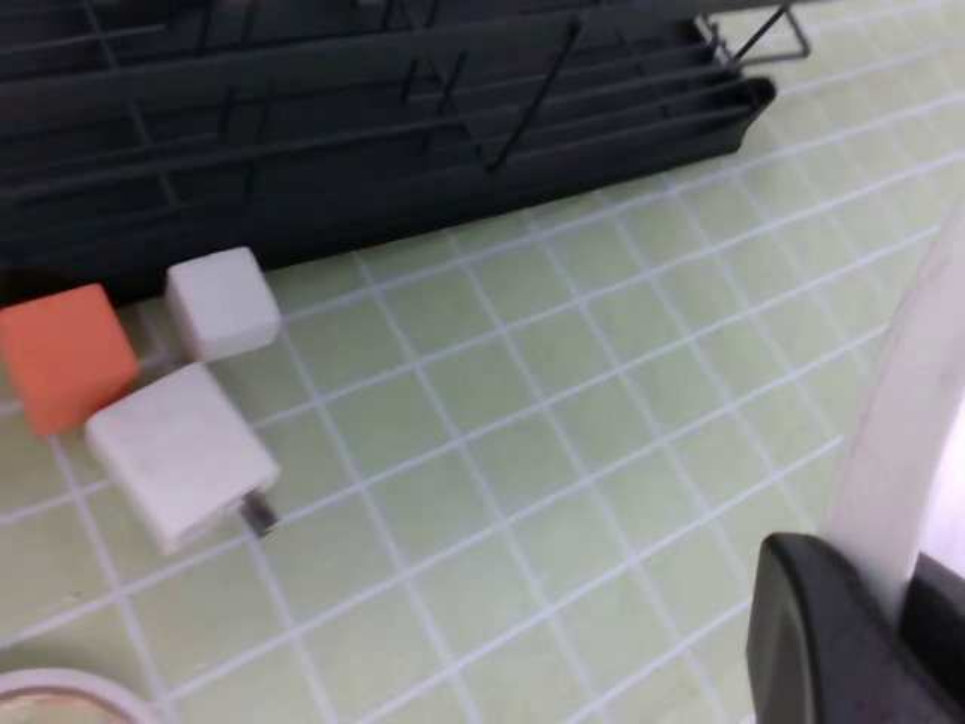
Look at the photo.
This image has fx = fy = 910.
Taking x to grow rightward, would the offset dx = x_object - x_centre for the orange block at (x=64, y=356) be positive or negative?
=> negative
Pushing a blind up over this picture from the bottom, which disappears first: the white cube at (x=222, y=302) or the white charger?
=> the white charger
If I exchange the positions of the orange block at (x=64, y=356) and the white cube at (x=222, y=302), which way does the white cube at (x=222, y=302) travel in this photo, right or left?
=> left
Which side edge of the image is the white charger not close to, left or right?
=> right
